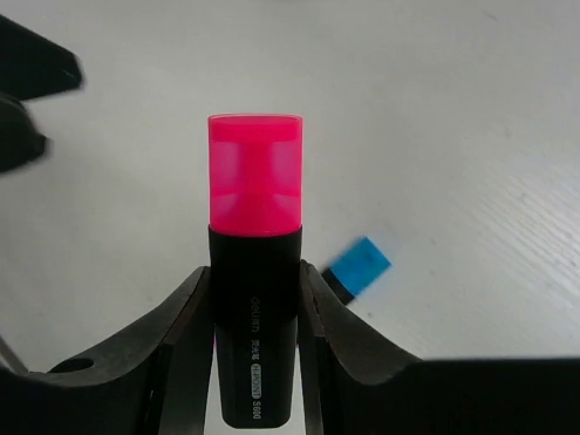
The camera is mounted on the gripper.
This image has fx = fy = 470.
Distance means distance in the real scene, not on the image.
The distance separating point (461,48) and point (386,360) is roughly 295mm.
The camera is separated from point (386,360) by 74mm.
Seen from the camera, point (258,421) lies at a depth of 154mm.
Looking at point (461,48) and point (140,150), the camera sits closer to point (461,48).
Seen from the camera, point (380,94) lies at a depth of 324mm.
